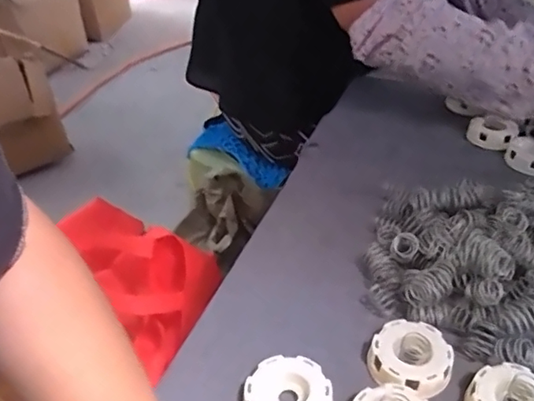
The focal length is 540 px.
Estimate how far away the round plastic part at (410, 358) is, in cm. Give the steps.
Opposite edges: (370, 342), (452, 368)
Real size ≈ 7.0 cm
Size in pixels = √((452 - 370)² + (368 - 342)²) = 86 px
Distance from the camera = focal length × real size / size in pixels = 540 × 7.0 / 86 = 44.0 cm
